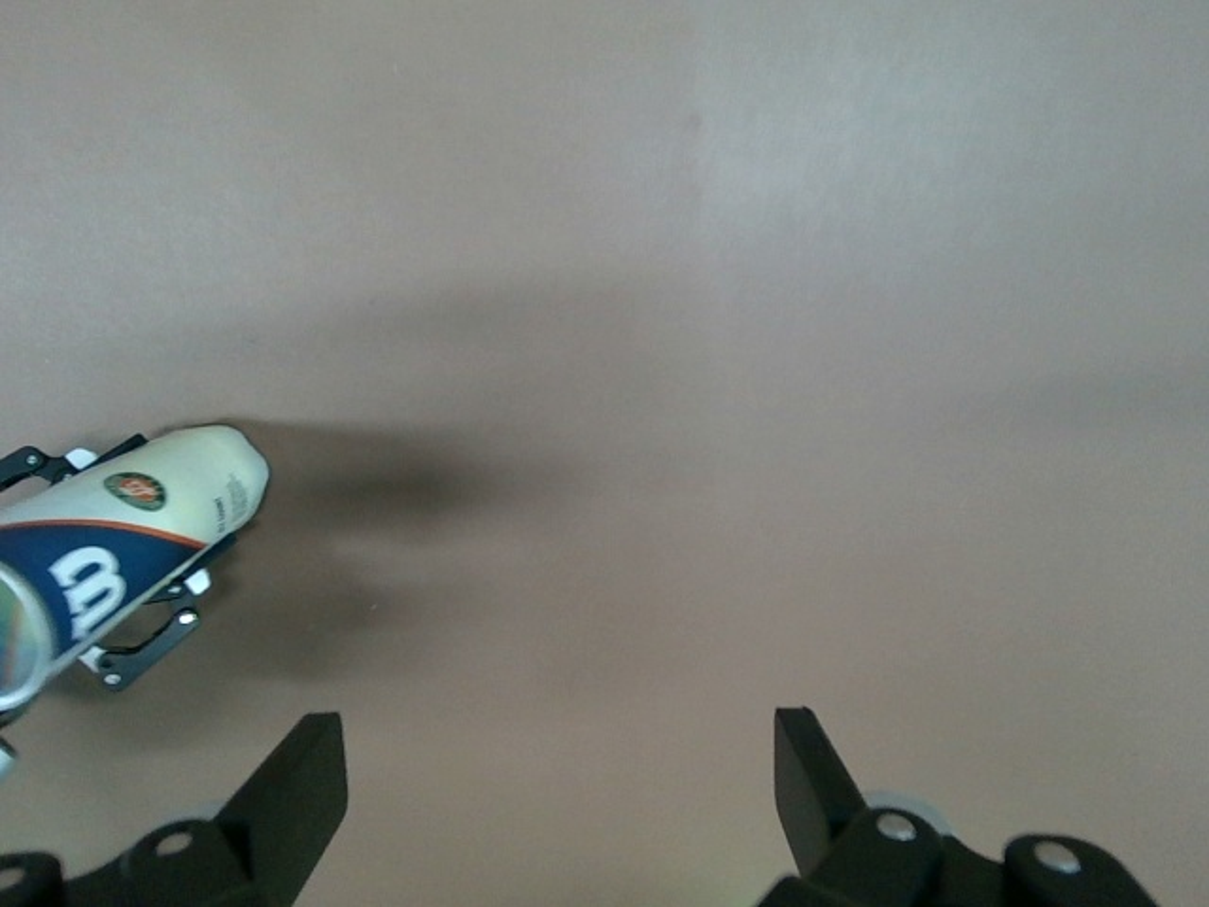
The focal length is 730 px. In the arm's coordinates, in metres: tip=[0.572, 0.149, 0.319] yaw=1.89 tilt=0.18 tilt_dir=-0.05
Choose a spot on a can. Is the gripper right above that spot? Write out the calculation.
Can: pixel (89, 547)
Going straight down, the gripper lands at: (620, 409)
Gap right in the picture ≈ -0.229 m
Gap up in the picture ≈ -0.024 m
Picture right, in the arm's axes = (cos(yaw), sin(yaw)) = (cos(1.89), sin(1.89)) = (-0.314, 0.949)
Picture up, in the arm's axes = (-sin(yaw), cos(yaw)) = (-0.949, -0.314)
Move = gap right · picture right + gap up · picture up = -0.229 · (-0.314, 0.949) + (-0.024) · (-0.949, -0.314) = (0.095, -0.210) m
Target = tip + move = (0.572, 0.149) + (0.095, -0.210) = (0.667, -0.061) m
Length of the move = √(0.095² + (-0.210)²) = 0.230 m
Lined up (within 0.02 m)? 0.230 ≥ 0.02, so no
